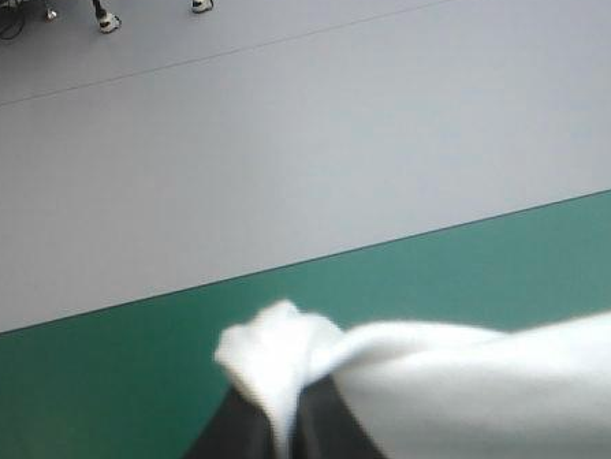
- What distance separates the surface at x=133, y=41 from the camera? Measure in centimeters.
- Roughly 231 cm from the viewpoint.
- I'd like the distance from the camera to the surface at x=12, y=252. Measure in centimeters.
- I'd estimate 173 cm.
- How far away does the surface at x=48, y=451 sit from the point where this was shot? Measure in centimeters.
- Looks like 56 cm.
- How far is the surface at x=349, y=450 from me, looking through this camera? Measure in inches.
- It's roughly 3 in from the lens.
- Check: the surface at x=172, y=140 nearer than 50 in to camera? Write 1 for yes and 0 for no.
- 0
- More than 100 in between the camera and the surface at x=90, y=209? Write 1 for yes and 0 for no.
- 0
